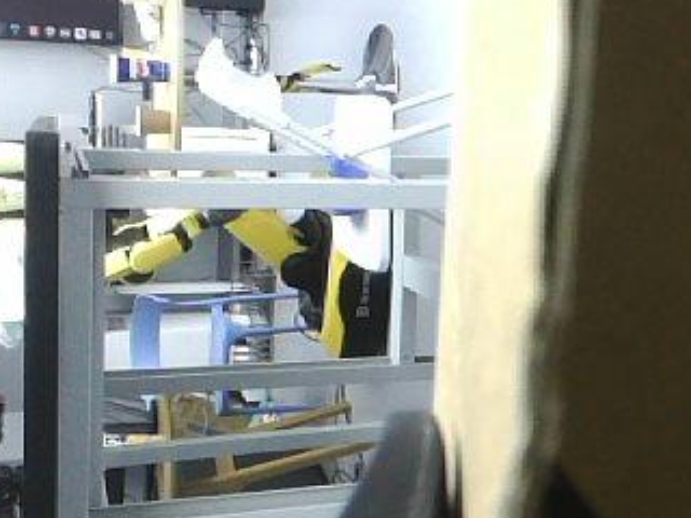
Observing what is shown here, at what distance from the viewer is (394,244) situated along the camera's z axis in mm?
2889

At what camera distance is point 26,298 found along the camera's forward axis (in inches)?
65.95

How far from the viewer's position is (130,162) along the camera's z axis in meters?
2.265

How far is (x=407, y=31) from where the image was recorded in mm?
3364

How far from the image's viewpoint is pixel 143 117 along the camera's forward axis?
11.366 ft

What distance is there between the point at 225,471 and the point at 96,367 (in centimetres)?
179.4

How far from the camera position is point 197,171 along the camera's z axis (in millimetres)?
2584

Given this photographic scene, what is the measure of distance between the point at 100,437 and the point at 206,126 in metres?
1.875

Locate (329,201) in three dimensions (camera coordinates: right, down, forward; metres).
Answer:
(-0.028, -0.103, 1.910)

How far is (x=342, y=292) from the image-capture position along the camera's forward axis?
3483 millimetres

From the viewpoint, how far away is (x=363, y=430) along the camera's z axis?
342.2 centimetres

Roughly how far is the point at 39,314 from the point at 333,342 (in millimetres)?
1915

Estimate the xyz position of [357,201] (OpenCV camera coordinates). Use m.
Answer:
(0.022, -0.104, 1.942)

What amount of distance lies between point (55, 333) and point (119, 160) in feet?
2.019

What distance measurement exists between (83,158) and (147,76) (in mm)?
1576

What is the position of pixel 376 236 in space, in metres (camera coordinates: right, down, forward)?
(0.077, -0.056, 2.637)

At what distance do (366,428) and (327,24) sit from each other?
1703mm

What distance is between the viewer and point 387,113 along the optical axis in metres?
2.415
